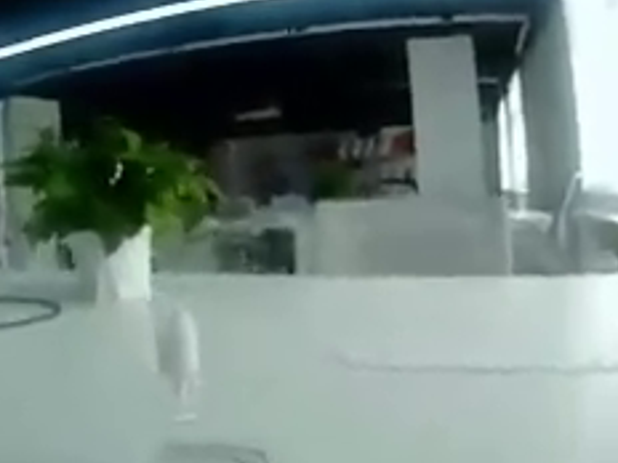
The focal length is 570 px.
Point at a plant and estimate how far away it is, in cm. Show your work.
Location: (105, 182)
Opposite edges: (95, 127), (129, 236)
Size in pixels = √((129 - 95)² + (236 - 127)²) = 114 px
Real size ≈ 19.8 cm
Depth = focal length × real size / size in pixels = 570 × 19.8 / 114 = 99.0 cm
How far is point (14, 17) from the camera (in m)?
4.004
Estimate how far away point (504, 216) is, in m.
1.140
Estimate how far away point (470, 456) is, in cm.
33.9
